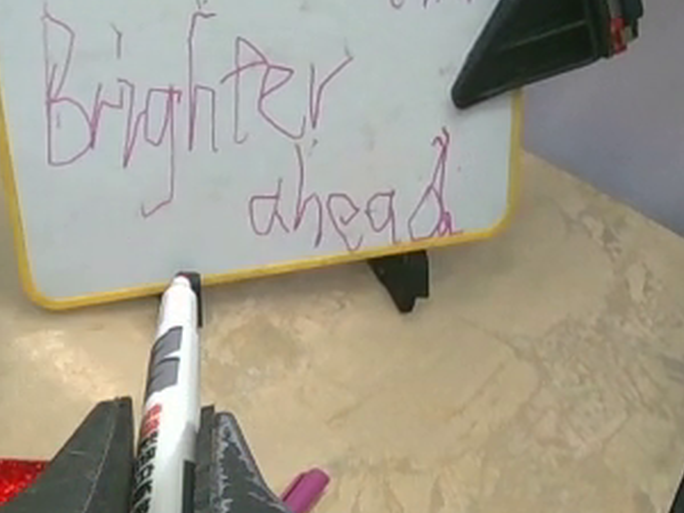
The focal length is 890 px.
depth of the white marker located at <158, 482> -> The camera is 12.3 centimetres from the white marker located at <158, 482>.
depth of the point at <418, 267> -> The camera is 56.2 centimetres from the point at <418, 267>.
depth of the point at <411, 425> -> The camera is 50.9 centimetres from the point at <411, 425>.
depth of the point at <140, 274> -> The camera is 49.0 centimetres from the point at <140, 274>.
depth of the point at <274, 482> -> The camera is 45.3 centimetres from the point at <274, 482>.
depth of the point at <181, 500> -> The camera is 12.1 centimetres from the point at <181, 500>.
